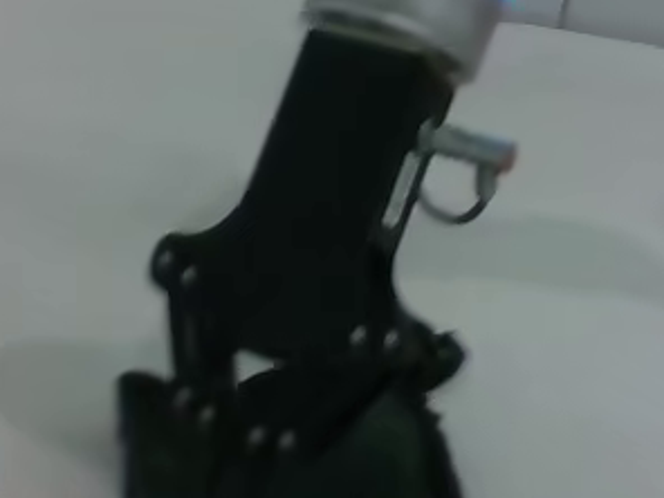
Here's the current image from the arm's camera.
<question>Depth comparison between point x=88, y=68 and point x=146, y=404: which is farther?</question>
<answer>point x=88, y=68</answer>
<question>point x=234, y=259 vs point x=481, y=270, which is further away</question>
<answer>point x=481, y=270</answer>
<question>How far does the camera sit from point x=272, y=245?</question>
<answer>0.413 m</answer>
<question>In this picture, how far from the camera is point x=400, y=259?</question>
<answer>0.604 m</answer>
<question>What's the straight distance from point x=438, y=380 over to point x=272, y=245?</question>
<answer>0.110 m</answer>
